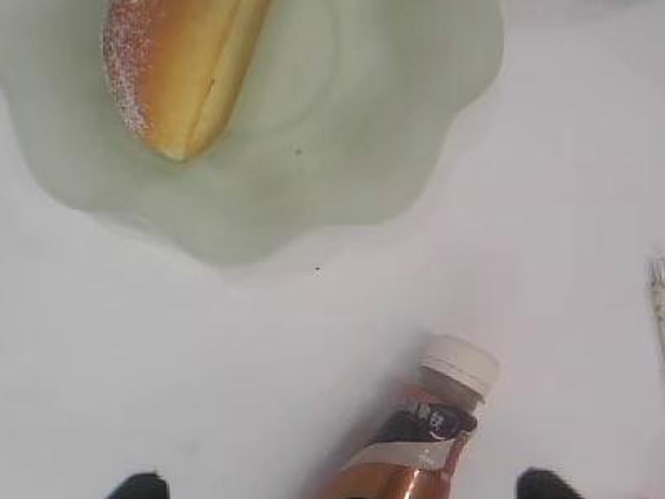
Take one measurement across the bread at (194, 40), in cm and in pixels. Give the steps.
True size ≈ 5.9 cm
Edges: (108, 11), (250, 59)
Apparent size = √((250 - 108)² + (59 - 11)²) = 150 px
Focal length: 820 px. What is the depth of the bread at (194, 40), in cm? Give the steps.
Distance = focal length · true size / apparent size = 820 · 5.9 / 150 = 32.3 cm
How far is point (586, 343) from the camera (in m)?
0.397
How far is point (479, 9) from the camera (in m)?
0.347
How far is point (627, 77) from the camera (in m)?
0.404
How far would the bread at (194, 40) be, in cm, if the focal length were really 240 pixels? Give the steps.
Distance = focal length · true size / apparent size = 240 · 5.9 / 150 = 9.4 cm
